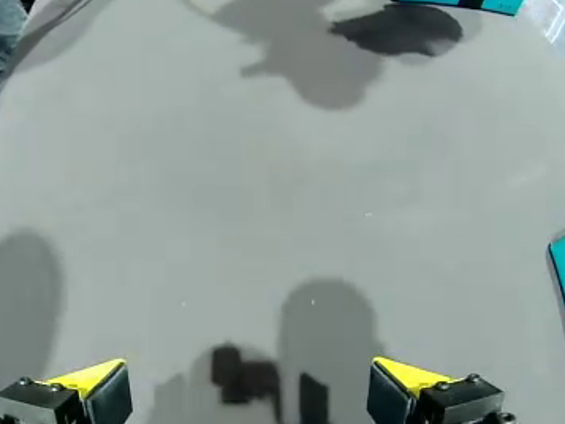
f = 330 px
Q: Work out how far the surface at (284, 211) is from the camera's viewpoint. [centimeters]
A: Around 27.7 cm.
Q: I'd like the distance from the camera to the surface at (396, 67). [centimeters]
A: Around 35.6 cm.
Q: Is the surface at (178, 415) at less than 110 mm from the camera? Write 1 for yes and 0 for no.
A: 0
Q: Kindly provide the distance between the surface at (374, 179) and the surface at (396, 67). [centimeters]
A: Around 16.5 cm.
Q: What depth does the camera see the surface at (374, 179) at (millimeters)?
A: Around 292 mm.
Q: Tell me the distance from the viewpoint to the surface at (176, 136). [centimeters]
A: Around 30.6 cm.
